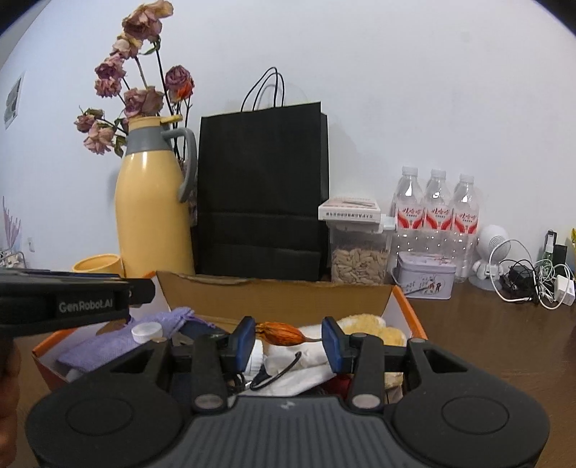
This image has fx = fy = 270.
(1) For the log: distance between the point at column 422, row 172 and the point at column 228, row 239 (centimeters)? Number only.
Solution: 42.4
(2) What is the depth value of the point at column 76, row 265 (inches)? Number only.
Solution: 14.2
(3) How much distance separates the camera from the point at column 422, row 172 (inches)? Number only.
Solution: 19.2
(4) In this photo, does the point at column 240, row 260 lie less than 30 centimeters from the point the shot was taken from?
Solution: no
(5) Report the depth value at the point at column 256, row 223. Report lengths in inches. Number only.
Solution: 19.4
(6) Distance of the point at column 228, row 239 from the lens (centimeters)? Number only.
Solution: 51.9
